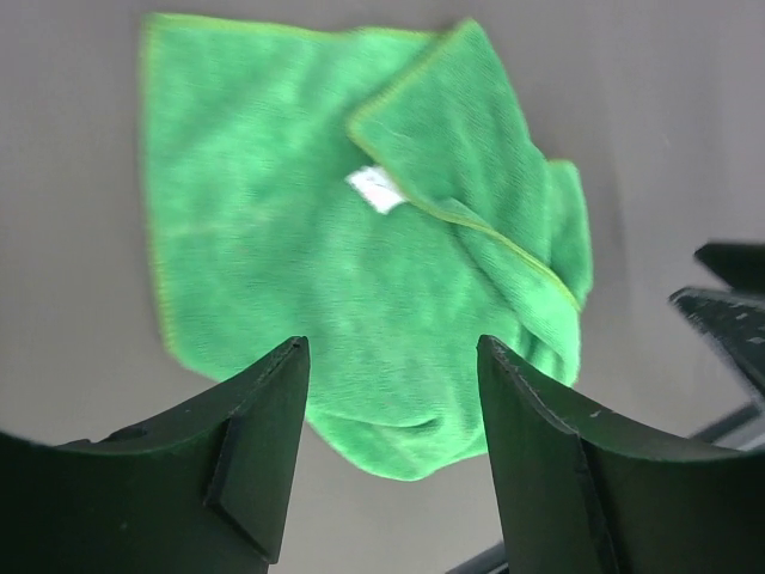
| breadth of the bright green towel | 22.6 centimeters |
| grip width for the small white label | 1.7 centimeters |
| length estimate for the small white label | 2.6 centimeters |
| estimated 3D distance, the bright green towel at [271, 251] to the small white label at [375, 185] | 6.2 centimeters |
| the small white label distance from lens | 23.7 centimeters |
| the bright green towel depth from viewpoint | 23.2 centimeters |
